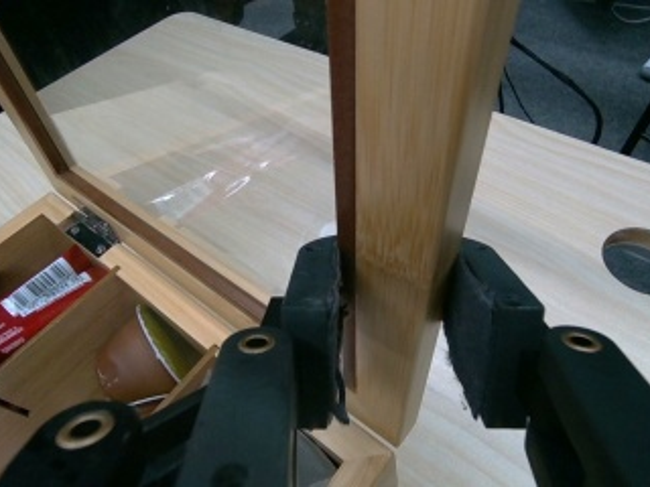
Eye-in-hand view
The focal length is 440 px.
**Question:** Which is farther from the spot the photo was taken from, the surface at (x=380, y=236) or the surface at (x=549, y=94)?
**Answer:** The surface at (x=549, y=94).

**Question:** Straight-line distance, the surface at (x=563, y=29) to the surface at (x=82, y=207)?
**Answer:** 175.8 cm.

**Question:** Which lies at a shorter distance from the camera: the surface at (x=82, y=207) or the surface at (x=559, y=199)?
**Answer:** The surface at (x=82, y=207).

**Question:** What depth does the camera see the surface at (x=539, y=455) at?
**Answer:** 6.8 cm.

**Question:** Who's farther from the camera here, the surface at (x=563, y=29) or the surface at (x=395, y=98)?
**Answer:** The surface at (x=563, y=29).

